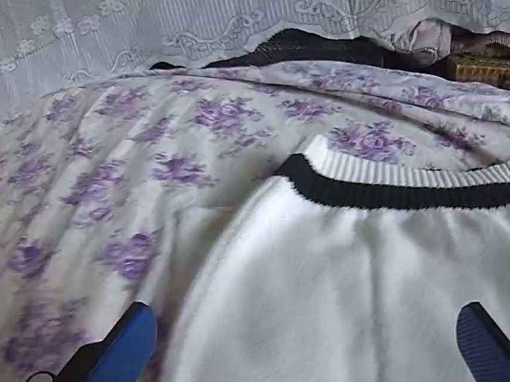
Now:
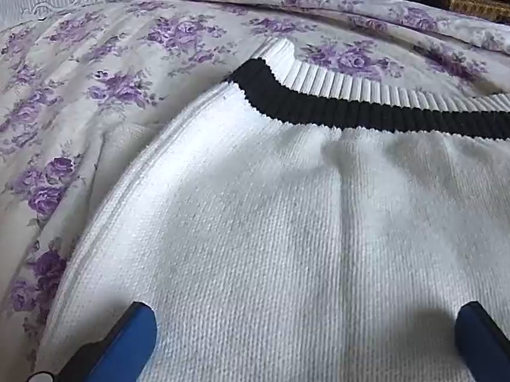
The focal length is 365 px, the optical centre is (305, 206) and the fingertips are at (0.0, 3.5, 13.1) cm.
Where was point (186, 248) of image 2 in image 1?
[263, 310]
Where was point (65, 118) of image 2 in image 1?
[137, 199]
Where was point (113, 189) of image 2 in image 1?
[201, 267]
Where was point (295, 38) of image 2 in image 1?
[324, 122]
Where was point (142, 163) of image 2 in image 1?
[221, 246]
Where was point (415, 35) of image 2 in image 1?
[425, 114]
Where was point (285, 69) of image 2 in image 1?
[321, 160]
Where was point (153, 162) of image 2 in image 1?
[230, 246]
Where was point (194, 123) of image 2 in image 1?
[257, 212]
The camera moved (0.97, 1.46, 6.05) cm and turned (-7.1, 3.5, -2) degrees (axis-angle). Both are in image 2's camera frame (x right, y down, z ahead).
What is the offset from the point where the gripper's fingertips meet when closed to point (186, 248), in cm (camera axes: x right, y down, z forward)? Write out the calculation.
Same point in image 1: (263, 310)
Lens distortion: too large to triangulate
Depth by eye ≈ 13.5 cm
Right of the camera ≈ -4.6 cm
Down from the camera ≈ 1.6 cm
Offset = (right, down, depth) - fingertips = (-4.6, 1.6, 13.5) - (0.0, 3.5, 13.1) = (-4.6, -1.9, 0.4) cm
Between the fingers? maybe
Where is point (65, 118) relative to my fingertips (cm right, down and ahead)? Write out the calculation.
Same point in image 1: (137, 199)
Lens distortion: too large to triangulate
Depth by eye ≈ 20.7 cm
Right of the camera ≈ -16.5 cm
Down from the camera ≈ -6.0 cm
Offset = (right, down, depth) - fingertips = (-16.5, -6.0, 20.7) - (0.0, 3.5, 13.1) = (-16.5, -9.5, 7.6) cm
Between the fingers? no
